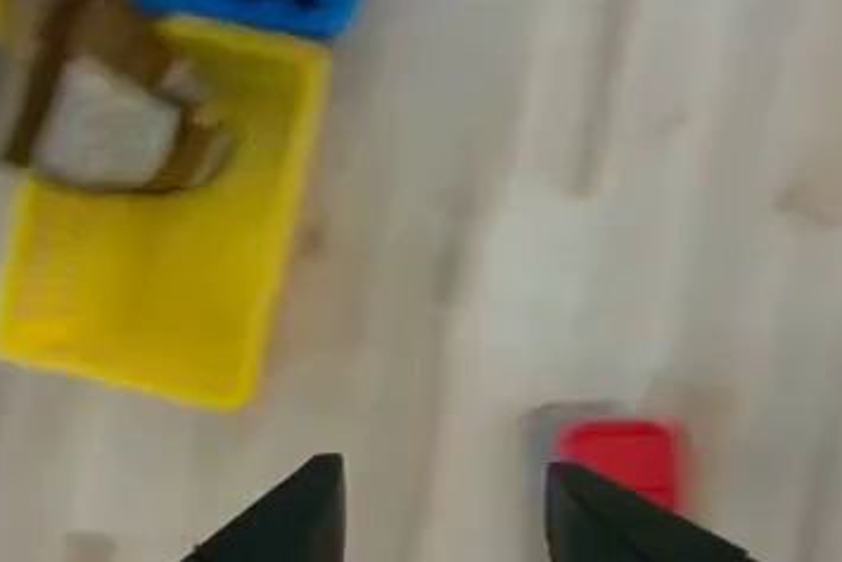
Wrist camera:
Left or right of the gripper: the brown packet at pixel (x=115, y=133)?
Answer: Left.
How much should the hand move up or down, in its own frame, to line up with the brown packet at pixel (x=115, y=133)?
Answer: Up by 35 mm.
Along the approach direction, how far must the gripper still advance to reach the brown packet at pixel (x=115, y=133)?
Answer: About 202 mm.
